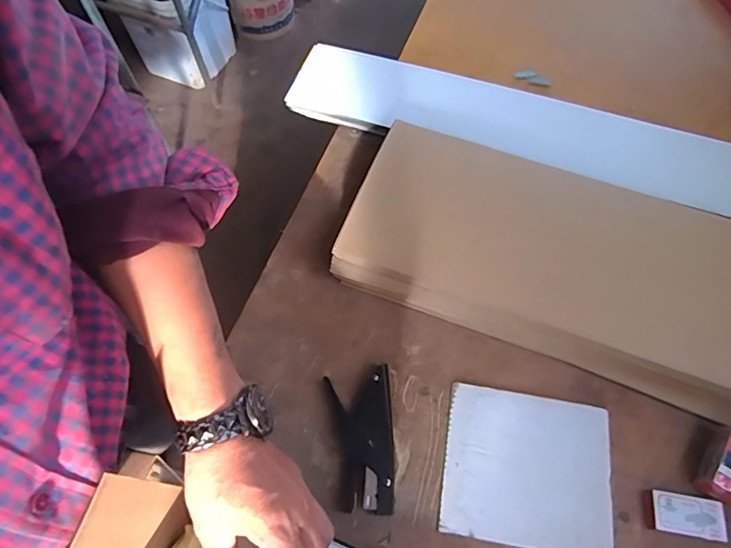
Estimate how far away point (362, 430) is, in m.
0.511
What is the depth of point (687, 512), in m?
0.491
